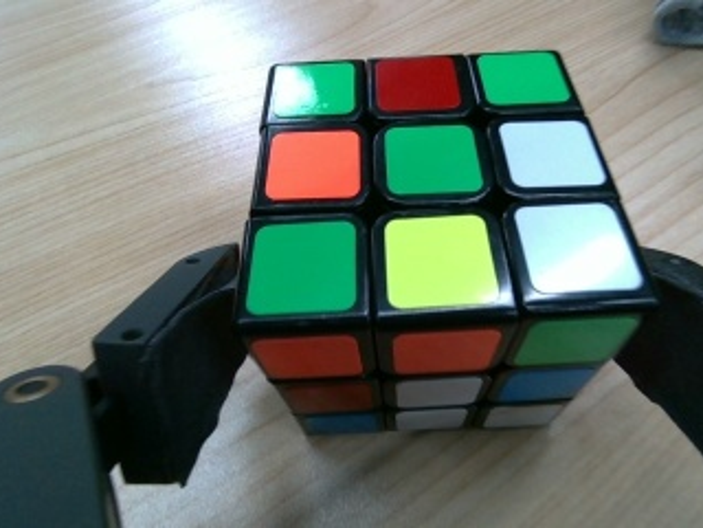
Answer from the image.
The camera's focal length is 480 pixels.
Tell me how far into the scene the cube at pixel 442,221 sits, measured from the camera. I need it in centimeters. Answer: Close to 6.2 cm.
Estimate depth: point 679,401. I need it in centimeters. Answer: The camera is 7.3 cm from point 679,401.
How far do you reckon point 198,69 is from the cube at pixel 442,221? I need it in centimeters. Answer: Roughly 15.8 cm in a straight line.
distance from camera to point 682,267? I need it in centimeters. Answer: About 7.6 cm.
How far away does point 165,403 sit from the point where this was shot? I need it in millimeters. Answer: The camera is 66 mm from point 165,403.
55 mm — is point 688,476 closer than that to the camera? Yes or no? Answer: No
